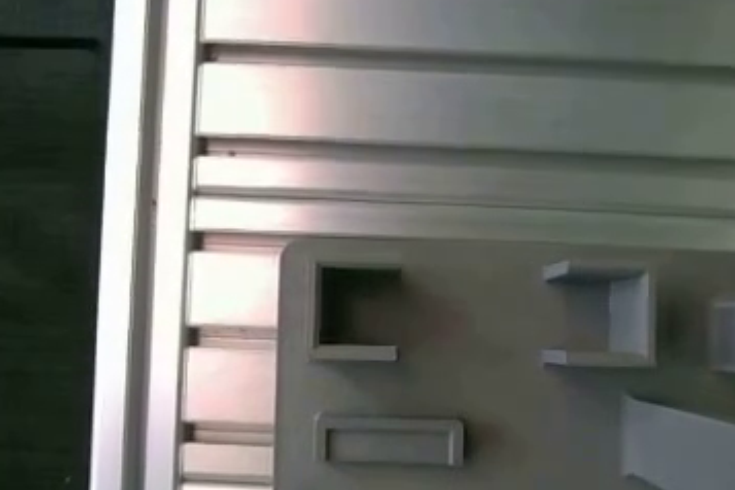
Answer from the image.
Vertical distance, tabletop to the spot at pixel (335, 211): 0 cm
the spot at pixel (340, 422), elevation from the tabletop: 2 cm
